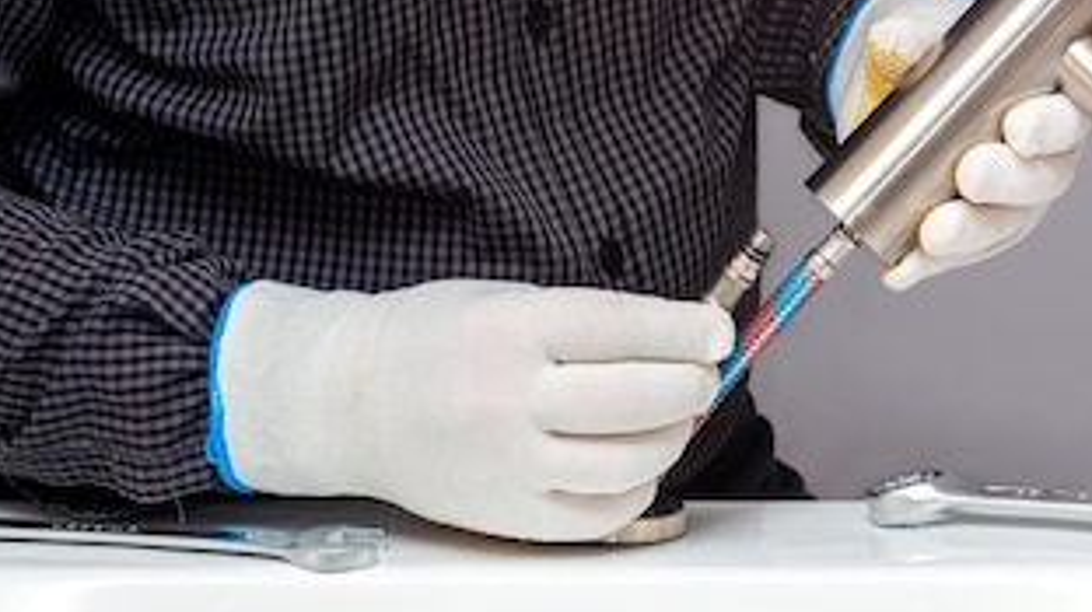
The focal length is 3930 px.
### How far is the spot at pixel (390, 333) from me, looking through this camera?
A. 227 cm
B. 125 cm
B.

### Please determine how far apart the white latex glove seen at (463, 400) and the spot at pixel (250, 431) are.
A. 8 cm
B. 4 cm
A.

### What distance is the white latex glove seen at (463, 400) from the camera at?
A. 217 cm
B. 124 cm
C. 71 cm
B.

